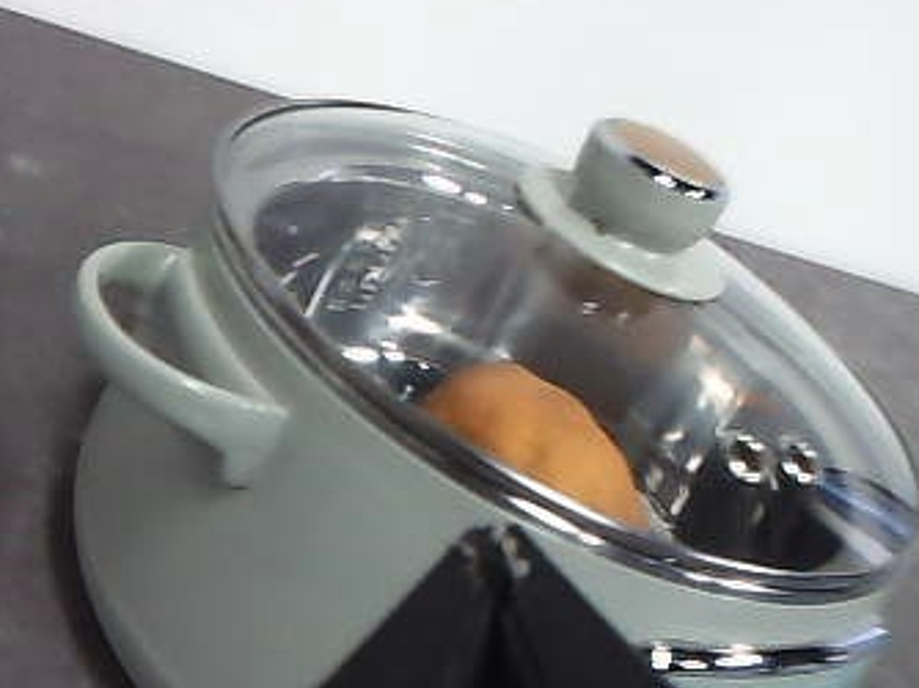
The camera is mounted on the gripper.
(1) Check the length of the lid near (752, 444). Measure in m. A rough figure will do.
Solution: 0.23 m
